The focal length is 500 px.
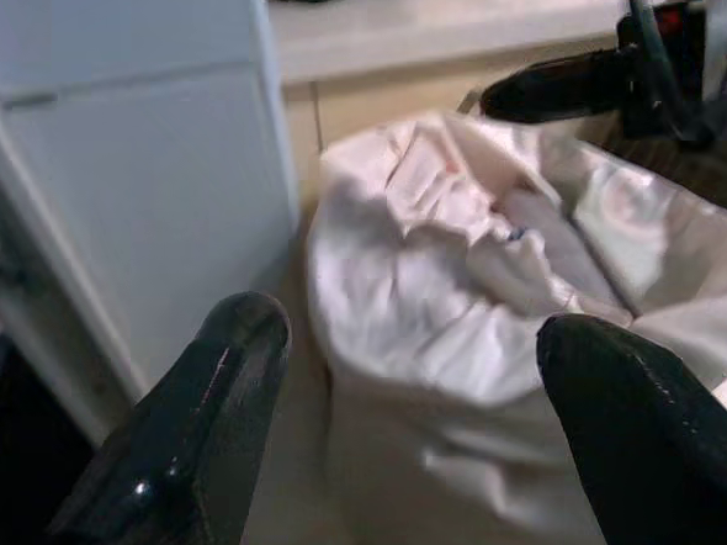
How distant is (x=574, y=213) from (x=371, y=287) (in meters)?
0.260

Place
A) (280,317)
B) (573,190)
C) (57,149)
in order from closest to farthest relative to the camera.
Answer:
(280,317)
(57,149)
(573,190)

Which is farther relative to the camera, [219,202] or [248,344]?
[219,202]

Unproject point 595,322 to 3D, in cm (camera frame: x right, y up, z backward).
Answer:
(4.3, -0.9, -9.2)

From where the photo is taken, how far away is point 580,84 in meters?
0.252

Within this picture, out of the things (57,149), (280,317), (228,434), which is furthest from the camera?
(57,149)

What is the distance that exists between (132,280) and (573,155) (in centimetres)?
42.4

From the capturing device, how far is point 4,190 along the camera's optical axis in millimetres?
251

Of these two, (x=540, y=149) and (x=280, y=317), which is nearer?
(x=280, y=317)

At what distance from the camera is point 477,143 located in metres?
0.511

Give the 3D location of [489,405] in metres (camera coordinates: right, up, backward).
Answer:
(0.072, -0.075, -0.281)

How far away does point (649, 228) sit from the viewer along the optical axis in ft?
1.439

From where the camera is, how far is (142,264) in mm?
309

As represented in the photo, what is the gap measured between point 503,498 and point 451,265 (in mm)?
147

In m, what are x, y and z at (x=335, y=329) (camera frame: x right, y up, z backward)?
(-0.017, -0.035, -0.310)

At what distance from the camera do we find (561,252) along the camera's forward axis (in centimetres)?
45.2

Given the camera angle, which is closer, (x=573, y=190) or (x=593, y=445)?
(x=593, y=445)

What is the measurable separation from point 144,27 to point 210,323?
0.205 m

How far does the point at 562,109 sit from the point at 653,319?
13.2cm

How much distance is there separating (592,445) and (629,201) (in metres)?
0.445

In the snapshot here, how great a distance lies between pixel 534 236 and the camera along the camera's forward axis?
0.305m

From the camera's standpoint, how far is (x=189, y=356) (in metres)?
0.074

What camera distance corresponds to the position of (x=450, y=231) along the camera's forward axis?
1.096ft
